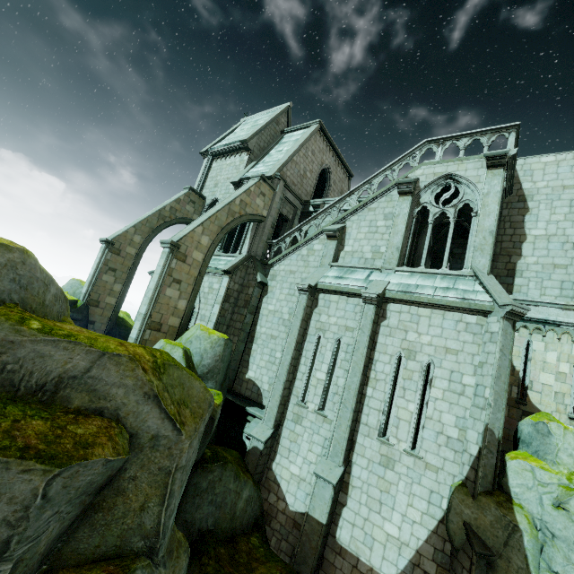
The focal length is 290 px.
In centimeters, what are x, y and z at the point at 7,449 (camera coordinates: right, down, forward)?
(-364, 212, 373)

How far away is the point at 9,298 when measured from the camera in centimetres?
583

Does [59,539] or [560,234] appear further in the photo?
[560,234]

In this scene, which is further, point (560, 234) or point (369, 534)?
point (560, 234)

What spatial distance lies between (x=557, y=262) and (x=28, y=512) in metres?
16.7

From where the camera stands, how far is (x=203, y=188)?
22.6m

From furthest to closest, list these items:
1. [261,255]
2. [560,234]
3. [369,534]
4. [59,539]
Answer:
[261,255] > [560,234] > [369,534] > [59,539]

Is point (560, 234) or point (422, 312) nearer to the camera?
point (422, 312)

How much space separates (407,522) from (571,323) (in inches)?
353

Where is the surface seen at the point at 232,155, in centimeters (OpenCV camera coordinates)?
(-411, -994, 2172)

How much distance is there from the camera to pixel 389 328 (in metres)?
10.9

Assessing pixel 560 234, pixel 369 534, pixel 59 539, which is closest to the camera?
pixel 59 539

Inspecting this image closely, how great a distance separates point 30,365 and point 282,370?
28.5 ft

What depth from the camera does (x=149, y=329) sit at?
40.6 ft

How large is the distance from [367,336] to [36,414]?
929cm

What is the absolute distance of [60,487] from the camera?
3.89 metres

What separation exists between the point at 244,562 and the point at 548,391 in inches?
456

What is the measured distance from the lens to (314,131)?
796 inches

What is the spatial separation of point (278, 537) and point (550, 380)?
447 inches

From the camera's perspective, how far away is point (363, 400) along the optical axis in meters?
10.6

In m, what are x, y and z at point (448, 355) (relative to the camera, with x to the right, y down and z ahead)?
(5.40, 2.29, 9.57)

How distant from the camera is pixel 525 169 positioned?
13.3 metres

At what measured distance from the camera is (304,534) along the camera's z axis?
369 inches
